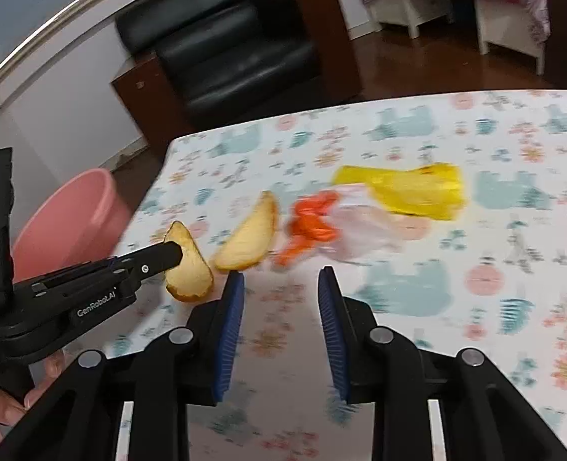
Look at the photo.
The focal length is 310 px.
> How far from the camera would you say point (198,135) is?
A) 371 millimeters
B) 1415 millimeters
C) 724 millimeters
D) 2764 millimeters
A)
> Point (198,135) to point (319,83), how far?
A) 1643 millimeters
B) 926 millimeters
B)
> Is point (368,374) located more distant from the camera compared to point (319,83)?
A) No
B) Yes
A)
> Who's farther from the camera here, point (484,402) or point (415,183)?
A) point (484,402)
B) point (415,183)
B)
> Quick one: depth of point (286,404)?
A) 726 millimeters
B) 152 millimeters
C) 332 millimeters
B)
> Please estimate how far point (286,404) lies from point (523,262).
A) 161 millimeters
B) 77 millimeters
A)
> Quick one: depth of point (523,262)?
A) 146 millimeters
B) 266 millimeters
A)
